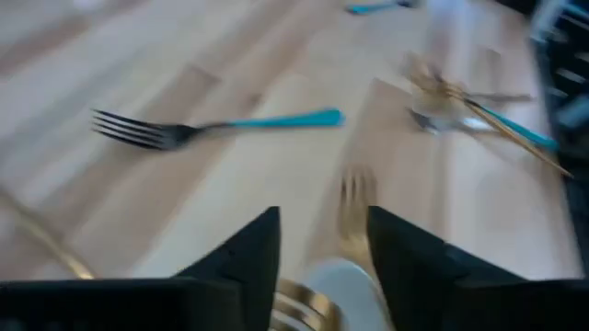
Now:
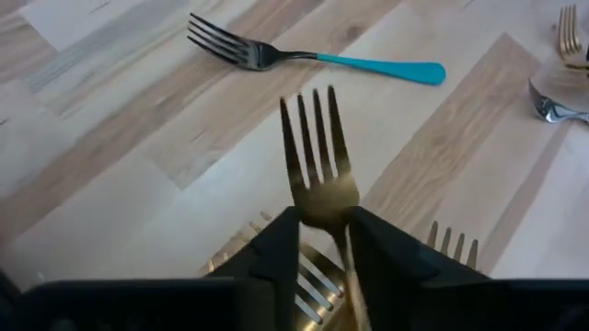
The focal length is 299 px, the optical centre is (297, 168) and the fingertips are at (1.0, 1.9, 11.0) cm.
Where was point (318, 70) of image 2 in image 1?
[233, 137]
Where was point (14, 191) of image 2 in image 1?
out of view
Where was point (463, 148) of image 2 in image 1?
[377, 168]
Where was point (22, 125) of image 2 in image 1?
out of view
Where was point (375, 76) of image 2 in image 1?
[284, 131]
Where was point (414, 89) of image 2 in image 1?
[321, 134]
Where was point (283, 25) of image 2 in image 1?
[192, 106]
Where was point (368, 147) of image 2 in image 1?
[298, 191]
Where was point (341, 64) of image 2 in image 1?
[253, 126]
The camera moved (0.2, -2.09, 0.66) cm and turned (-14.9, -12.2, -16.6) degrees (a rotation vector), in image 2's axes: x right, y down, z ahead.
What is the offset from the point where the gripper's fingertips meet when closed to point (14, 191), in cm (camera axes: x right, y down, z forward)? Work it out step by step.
In image 1: out of view, so can't triangulate
Depth ≈ 17.5 cm
Right of the camera ≈ -16.8 cm
Down from the camera ≈ 1.4 cm
Offset = (right, down, depth) − fingertips = (-16.8, 1.4, 17.5) − (1.0, 1.9, 11.0) = (-17.8, -0.5, 6.5) cm
Between the fingers? no
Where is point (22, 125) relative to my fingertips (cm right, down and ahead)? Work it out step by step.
In image 1: out of view, so can't triangulate
Depth ≈ 18.5 cm
Right of the camera ≈ -17.2 cm
Down from the camera ≈ -2.7 cm
Offset = (right, down, depth) − fingertips = (-17.2, -2.7, 18.5) − (1.0, 1.9, 11.0) = (-18.2, -4.6, 7.5) cm
Between the fingers? no
